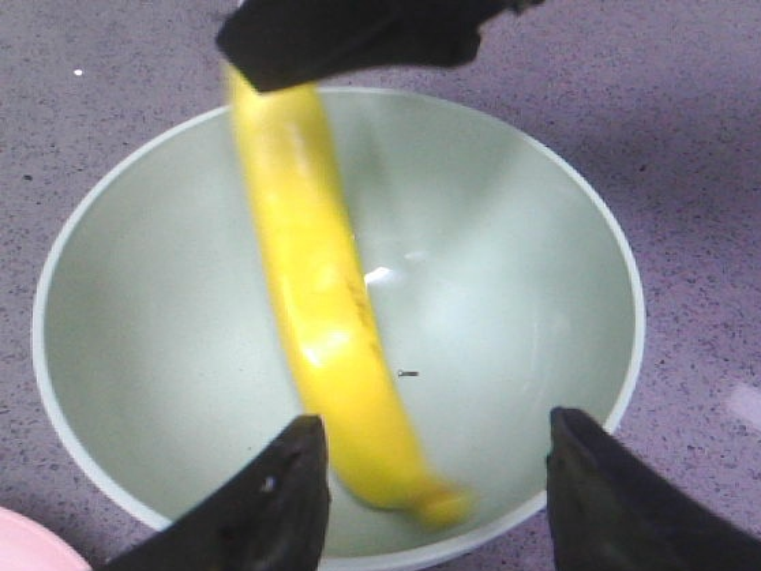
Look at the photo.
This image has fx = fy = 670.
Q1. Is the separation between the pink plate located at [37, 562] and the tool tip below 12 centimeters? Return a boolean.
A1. False

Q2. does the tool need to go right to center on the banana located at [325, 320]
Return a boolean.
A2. False

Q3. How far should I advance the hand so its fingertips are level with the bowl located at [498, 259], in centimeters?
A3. The bowl located at [498, 259] is 19.7 centimeters ahead.

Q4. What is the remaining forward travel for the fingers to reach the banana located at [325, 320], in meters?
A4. 0.149 meters along the approach axis.

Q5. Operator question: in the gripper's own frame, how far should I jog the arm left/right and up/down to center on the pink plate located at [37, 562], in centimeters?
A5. You'd move 13.6 centimeters to the left and 9.5 centimeters down.

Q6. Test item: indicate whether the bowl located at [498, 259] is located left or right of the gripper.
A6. Right!

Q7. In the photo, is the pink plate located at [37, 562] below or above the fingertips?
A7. In the photo, the pink plate located at [37, 562] is below the fingertips.

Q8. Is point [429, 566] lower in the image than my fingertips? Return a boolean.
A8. True.

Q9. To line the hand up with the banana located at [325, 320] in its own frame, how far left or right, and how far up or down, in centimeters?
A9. The in-plane displacement from the gripper axis to the banana located at [325, 320] amounts to 4.2 centimeters to the left and 2.9 centimeters down.

